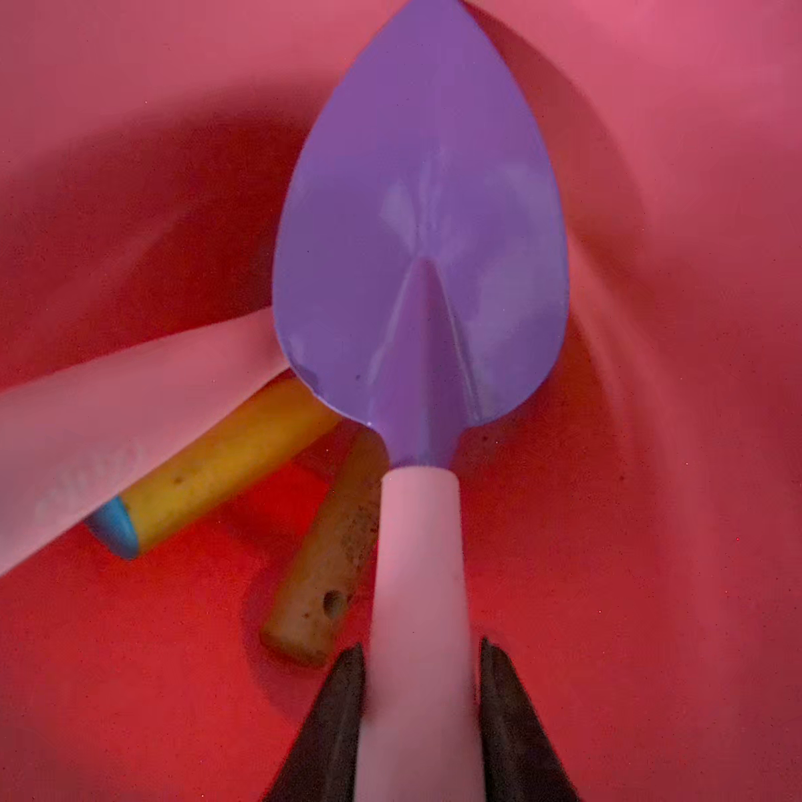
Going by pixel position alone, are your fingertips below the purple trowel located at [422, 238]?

yes

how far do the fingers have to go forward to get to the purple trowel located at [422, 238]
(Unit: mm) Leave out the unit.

47

